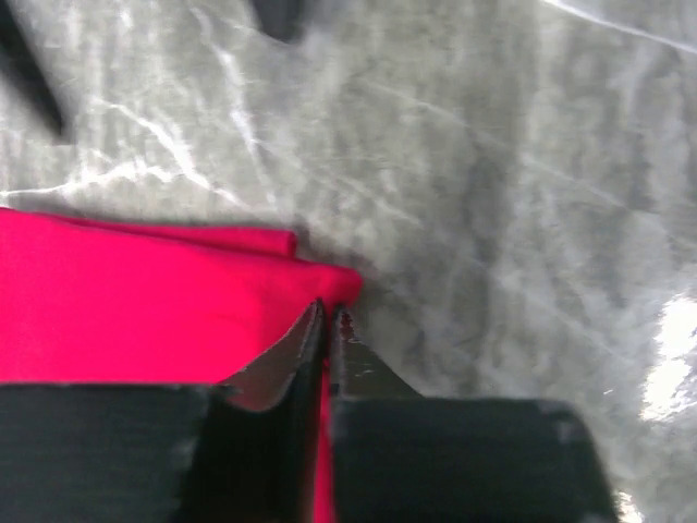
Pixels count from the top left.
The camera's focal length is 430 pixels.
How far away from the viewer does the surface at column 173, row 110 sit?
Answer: It's roughly 0.18 metres from the lens.
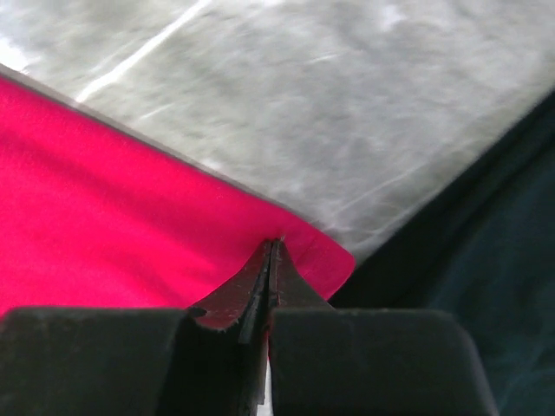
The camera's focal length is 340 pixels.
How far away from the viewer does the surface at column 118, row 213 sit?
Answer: It's roughly 0.12 metres from the lens.
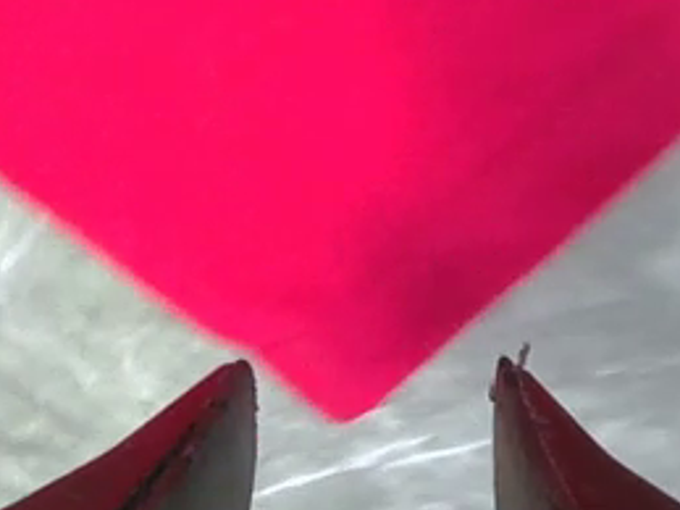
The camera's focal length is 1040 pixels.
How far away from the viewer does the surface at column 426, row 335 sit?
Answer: It's roughly 0.21 metres from the lens.
